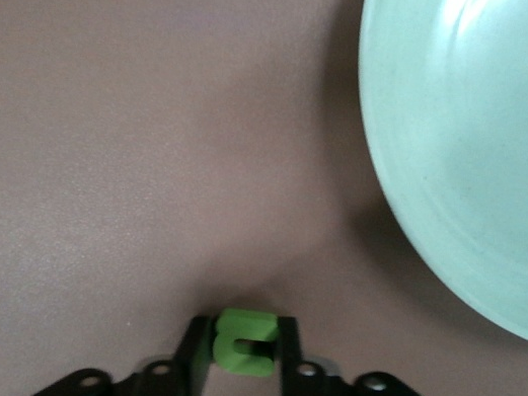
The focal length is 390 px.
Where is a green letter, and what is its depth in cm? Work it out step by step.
Location: (237, 358)
Edge pixels: (241, 373), (248, 310)
Apparent size = √((248 - 241)² + (373 - 310)²) = 63 px
Real size ≈ 2.4 cm
Depth = focal length · real size / apparent size = 390 · 2.4 / 63 = 14.9 cm
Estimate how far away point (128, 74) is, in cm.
14.3
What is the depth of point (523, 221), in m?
0.143
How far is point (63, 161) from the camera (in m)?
0.147
